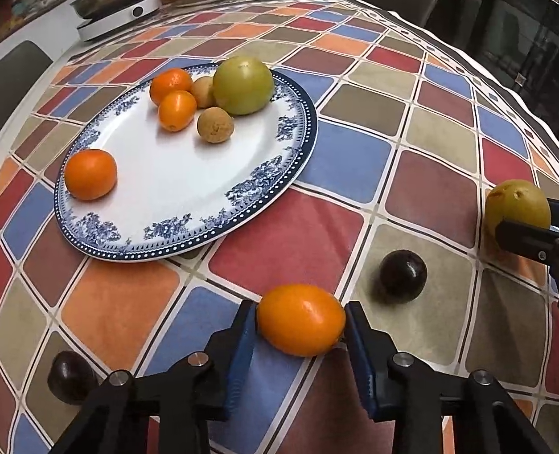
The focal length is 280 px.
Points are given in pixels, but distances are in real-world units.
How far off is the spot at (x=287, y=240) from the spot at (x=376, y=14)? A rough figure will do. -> Straight line: 573 mm.
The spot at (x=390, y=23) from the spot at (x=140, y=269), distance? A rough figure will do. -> It's about 576 mm.
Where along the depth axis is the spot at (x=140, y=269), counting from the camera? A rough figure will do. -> Its depth is about 143 mm.
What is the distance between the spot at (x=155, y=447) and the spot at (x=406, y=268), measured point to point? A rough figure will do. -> Estimated: 152 mm.
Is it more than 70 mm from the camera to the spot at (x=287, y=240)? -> Yes.
